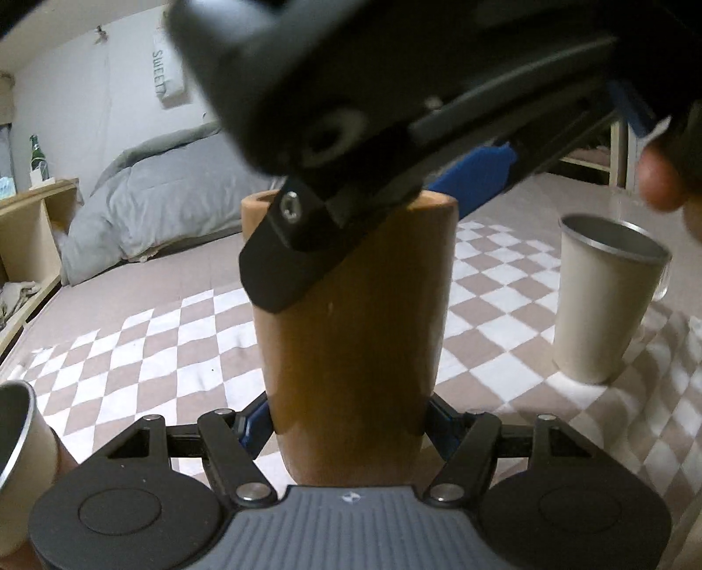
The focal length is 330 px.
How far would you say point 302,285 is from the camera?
7.7 centimetres

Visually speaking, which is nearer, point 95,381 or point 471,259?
point 95,381

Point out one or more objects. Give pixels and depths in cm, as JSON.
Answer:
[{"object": "tall brown wooden cup", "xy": [351, 333], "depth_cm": 8.8}, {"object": "beige metal cup", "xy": [606, 303], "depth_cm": 15.0}, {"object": "checkered blanket", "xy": [154, 347], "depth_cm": 28.1}]

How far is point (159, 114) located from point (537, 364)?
137.1cm

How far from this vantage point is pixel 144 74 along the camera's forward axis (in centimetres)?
78.9

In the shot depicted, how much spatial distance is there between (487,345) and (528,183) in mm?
1135

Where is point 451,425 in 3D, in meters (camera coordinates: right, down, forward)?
(0.036, 0.038, 0.109)

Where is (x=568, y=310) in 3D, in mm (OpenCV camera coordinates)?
(143, -6, 181)

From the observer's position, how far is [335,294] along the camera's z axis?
8.3 cm

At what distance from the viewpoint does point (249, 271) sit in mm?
84

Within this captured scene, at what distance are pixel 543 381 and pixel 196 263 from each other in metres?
0.737

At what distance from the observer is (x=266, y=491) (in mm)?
62

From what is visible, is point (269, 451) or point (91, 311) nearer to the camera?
point (269, 451)

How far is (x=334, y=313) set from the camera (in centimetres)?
8.5

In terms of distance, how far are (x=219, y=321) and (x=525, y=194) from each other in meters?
1.031

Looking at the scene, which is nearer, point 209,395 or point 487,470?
point 487,470

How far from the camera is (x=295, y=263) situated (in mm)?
74

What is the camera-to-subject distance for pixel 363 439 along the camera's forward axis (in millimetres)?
105
